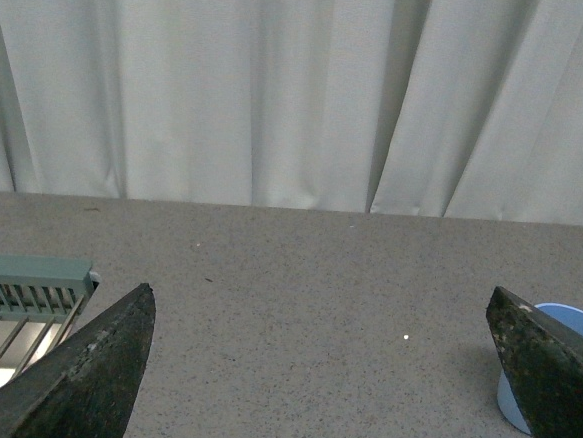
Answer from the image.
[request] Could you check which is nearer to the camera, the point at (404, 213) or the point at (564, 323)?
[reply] the point at (564, 323)
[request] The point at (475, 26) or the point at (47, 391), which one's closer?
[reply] the point at (47, 391)
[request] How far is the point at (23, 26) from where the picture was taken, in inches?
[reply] about 20.5 inches
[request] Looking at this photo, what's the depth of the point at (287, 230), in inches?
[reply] about 24.1 inches
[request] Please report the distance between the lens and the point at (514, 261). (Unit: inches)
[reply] about 23.2 inches
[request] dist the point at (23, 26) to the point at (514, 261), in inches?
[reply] about 29.8 inches
